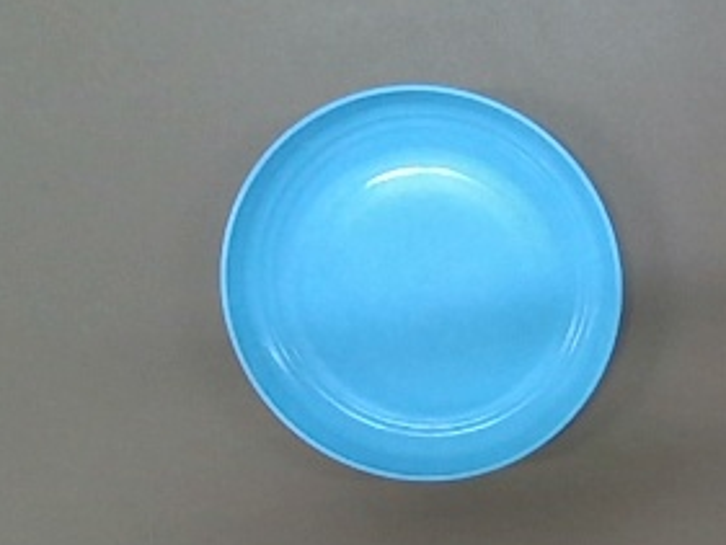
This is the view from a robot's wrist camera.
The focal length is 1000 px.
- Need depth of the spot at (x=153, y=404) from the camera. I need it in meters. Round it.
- 0.56m
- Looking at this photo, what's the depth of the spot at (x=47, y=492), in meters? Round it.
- 0.57m
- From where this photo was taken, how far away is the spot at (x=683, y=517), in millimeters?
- 517mm
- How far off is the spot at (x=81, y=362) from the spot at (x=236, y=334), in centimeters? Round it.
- 10cm
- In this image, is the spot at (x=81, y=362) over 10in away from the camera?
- yes
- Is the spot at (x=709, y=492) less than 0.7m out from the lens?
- yes
